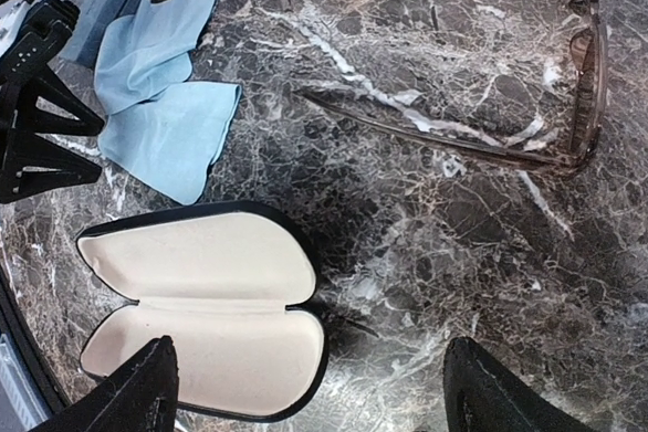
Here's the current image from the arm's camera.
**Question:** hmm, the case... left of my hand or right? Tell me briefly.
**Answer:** My answer: left.

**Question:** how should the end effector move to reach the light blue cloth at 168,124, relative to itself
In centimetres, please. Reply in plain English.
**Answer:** 9.8 cm to the left, 0.9 cm up and 17.5 cm forward to reach the light blue cloth at 168,124.

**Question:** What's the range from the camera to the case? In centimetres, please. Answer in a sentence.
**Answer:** That's 18.6 cm.

